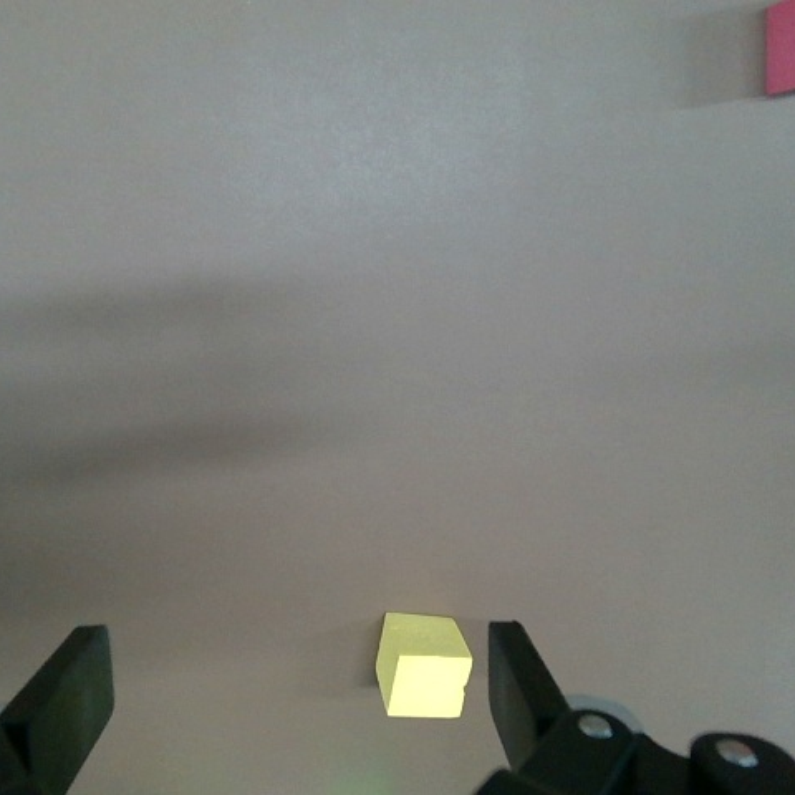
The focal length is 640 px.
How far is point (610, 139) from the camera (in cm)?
46.6
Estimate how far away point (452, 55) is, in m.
0.439
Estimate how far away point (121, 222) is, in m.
0.446
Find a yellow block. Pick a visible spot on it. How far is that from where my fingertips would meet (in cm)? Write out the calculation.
Where the fingertips would meet: at (300, 633), depth: about 16.4 cm
Yellow block: at (423, 658), depth: about 50.8 cm
Forward = object depth - fingertip depth = 50.8 - 16.4 = 34.4 cm
Right of the fingertips: about 7.4 cm
Down from the fingertips: about 14.6 cm
Straight-line distance = sqrt(forward^2 + right^2 + down^2) = sqrt(34.4^2 + 7.4^2 + 14.6^2) = 38.1 cm
